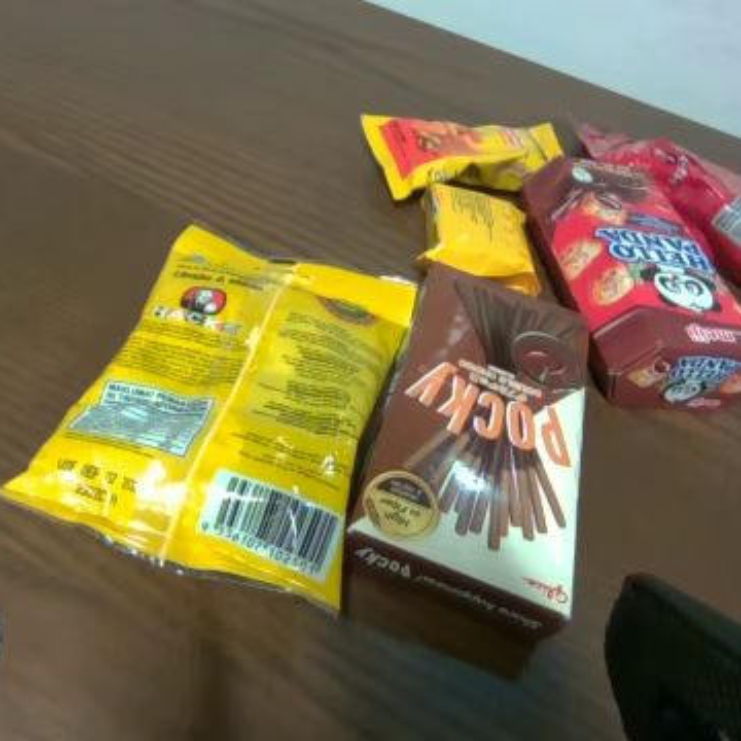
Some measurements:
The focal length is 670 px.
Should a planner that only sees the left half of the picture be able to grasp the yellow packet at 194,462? yes
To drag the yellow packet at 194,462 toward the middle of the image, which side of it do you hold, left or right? right
